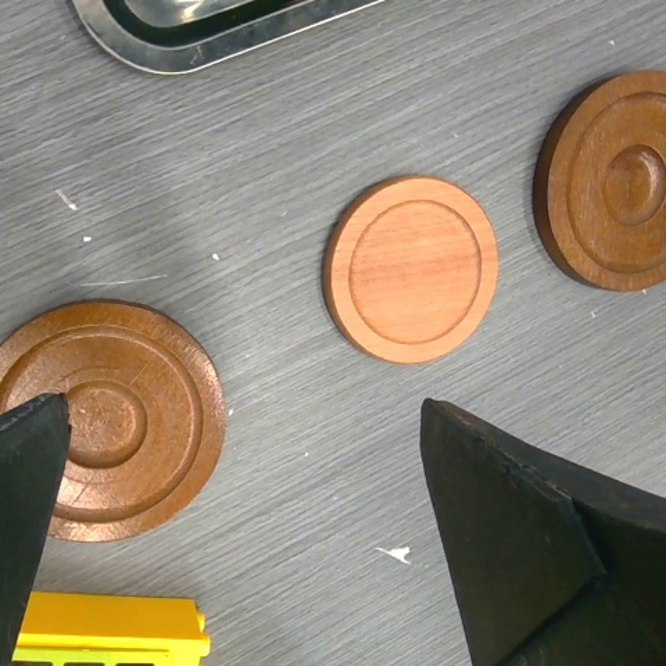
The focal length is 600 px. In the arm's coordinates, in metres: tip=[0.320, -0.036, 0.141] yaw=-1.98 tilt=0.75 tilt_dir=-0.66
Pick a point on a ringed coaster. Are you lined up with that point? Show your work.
Ringed coaster: pixel (630, 176)
Going straight down, the gripper lands at: (186, 337)
Offset right in the image ~ 0.229 m
Offset up in the image ~ 0.074 m
Image right, in the arm's axes = (cos(yaw), sin(yaw)) = (cos(-1.98), sin(-1.98)) = (-0.398, -0.917)
Image up, in the arm's axes = (-sin(yaw), cos(yaw)) = (0.917, -0.398)
Move = offset right * image right + offset up * image up = 0.229 * (-0.398, -0.917) + 0.074 * (0.917, -0.398) = (-0.023, -0.239) m
Goal = tip + move = (0.320, -0.036) + (-0.023, -0.239) = (0.297, -0.275) m
Distance to move = sqrt((-0.023)**2 + (-0.239)**2) = 0.240 m
Lined up (within 0.02 m)? 0.240 >= 0.02, so no
